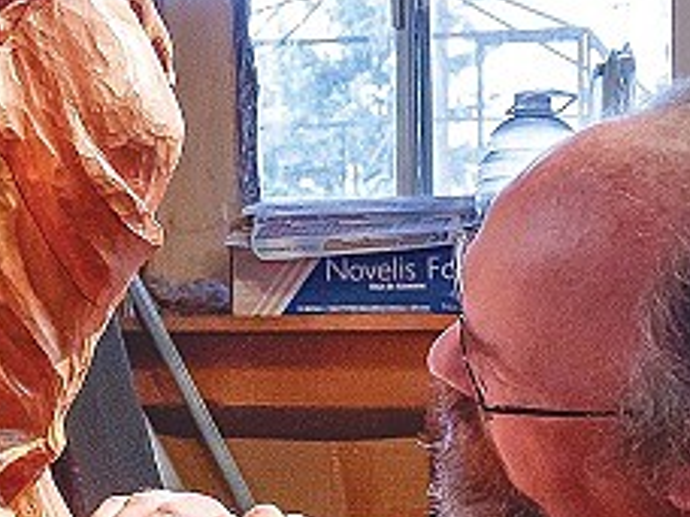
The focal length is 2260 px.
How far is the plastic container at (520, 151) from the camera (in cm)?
271.3
